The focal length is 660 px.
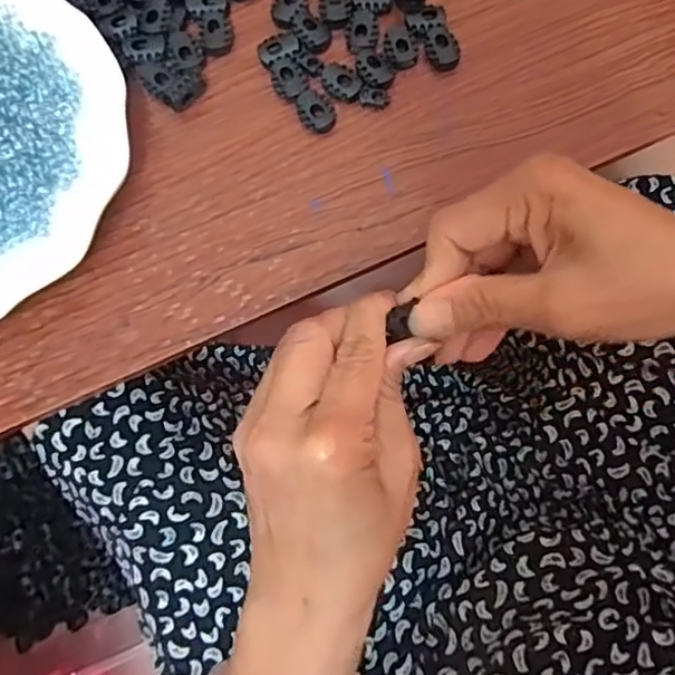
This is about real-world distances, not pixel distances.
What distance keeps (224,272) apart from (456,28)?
0.179 meters

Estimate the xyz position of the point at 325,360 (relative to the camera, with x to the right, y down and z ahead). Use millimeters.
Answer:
(-4, 8, 265)

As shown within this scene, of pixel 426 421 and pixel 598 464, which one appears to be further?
pixel 426 421

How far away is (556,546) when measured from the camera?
415 millimetres

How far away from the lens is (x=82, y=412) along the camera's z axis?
42.5cm

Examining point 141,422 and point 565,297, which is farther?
point 141,422

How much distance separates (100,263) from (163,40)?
119 mm

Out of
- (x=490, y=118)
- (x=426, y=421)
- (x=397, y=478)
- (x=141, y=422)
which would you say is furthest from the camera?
(x=426, y=421)

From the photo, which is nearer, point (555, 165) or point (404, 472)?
point (555, 165)

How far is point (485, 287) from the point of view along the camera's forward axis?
25.4 cm

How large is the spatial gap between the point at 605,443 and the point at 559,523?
60 millimetres

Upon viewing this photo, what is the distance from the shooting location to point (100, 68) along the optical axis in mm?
321

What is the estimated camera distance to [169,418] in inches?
17.46

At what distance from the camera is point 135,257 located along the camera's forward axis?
0.335 m

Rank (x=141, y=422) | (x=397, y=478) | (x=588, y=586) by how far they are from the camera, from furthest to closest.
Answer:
(x=141, y=422)
(x=588, y=586)
(x=397, y=478)

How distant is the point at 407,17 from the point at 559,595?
1.093 feet

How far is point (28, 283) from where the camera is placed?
1.025ft

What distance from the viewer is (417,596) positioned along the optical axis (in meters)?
0.440

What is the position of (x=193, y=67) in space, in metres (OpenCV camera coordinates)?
(-0.074, -0.140, 0.333)

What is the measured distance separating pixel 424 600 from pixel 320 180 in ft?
0.877

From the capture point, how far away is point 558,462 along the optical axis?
455 mm

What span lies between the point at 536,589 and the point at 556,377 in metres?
0.144

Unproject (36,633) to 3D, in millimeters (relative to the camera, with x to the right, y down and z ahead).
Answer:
(-324, 313, 813)
